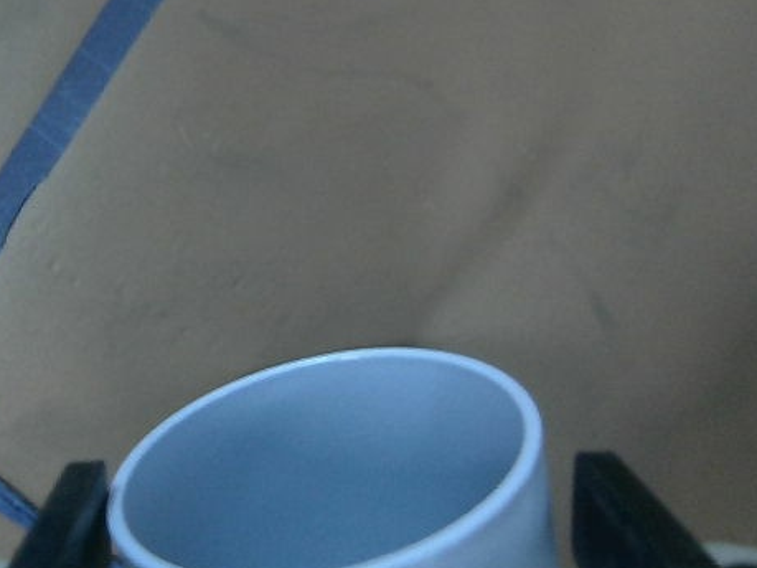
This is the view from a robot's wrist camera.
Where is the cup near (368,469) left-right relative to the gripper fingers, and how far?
0.8 cm right
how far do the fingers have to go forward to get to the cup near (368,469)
1.0 cm
